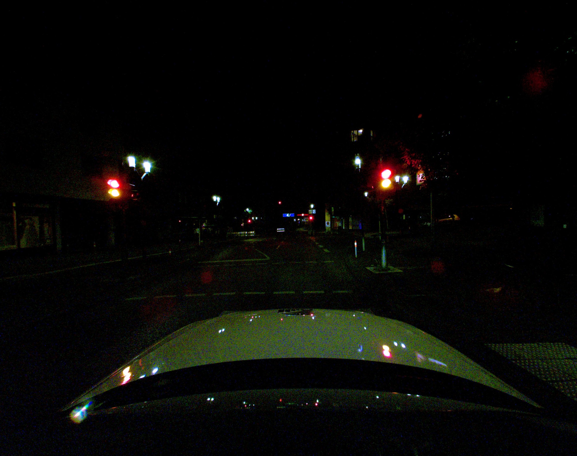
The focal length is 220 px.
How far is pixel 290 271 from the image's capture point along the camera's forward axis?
7330 millimetres

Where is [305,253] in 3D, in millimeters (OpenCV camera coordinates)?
(748, 1484, 12159)

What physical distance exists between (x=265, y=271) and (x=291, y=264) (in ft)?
4.81

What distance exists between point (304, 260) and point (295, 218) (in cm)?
5210

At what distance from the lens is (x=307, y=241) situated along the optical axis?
69.4 feet

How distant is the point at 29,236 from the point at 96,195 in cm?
395

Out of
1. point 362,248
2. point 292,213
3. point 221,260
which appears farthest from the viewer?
point 292,213

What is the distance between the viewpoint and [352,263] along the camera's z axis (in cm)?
840

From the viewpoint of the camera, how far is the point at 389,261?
8.17 metres

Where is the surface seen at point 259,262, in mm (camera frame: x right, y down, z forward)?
(-1484, 1561, 9635)

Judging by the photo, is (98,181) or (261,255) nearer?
(261,255)

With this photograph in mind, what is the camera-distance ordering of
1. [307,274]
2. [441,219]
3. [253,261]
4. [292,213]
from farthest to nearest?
[292,213]
[441,219]
[253,261]
[307,274]

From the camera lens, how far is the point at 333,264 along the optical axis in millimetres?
8551

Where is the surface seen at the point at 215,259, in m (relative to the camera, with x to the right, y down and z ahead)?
(-3.99, 1.69, 11.16)

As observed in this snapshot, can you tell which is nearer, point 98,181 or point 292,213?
point 98,181

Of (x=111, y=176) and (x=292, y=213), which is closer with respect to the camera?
(x=111, y=176)

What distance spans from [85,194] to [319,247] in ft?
52.5

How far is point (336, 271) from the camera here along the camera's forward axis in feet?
23.4

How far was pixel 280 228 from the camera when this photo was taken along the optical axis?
60383 mm

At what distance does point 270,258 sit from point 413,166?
756 cm

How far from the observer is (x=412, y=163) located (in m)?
5.00

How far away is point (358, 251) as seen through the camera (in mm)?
11439

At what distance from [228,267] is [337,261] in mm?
4438
